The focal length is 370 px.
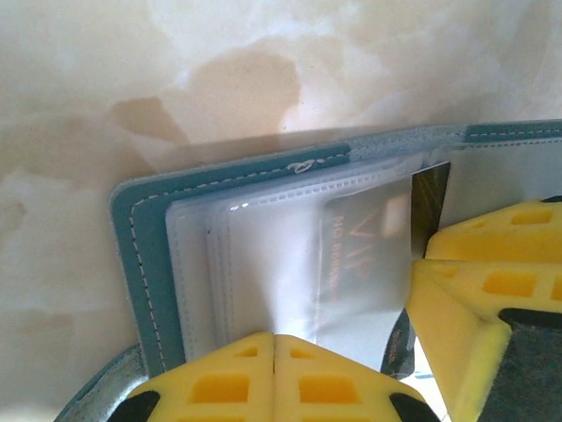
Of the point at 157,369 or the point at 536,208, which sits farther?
the point at 536,208

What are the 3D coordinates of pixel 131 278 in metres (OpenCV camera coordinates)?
(-0.031, 0.014, 0.075)

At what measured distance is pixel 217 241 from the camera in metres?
0.08

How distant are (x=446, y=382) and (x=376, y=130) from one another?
0.215 feet

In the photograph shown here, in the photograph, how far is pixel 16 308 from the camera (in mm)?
70

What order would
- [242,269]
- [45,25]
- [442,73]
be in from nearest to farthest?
1. [45,25]
2. [242,269]
3. [442,73]

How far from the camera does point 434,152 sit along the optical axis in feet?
0.35

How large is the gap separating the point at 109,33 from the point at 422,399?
82mm

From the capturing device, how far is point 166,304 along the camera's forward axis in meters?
0.08

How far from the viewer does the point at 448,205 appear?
11.9cm

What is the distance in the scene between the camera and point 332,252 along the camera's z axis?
9.5cm

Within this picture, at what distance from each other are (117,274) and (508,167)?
0.388ft

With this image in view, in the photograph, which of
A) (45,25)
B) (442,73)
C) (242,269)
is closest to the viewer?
(45,25)

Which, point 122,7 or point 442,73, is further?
point 442,73

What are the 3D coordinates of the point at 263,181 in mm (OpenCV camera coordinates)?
(-4, -6, 83)

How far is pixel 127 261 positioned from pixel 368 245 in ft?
0.20

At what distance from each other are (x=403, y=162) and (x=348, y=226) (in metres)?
0.02

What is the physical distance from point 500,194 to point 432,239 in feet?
0.09

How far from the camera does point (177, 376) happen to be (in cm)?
6.9

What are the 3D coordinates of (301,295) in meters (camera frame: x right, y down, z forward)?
(0.005, 0.022, 0.094)

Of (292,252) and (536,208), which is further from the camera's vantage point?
(536,208)

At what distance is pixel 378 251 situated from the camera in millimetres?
103

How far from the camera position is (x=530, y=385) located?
71mm
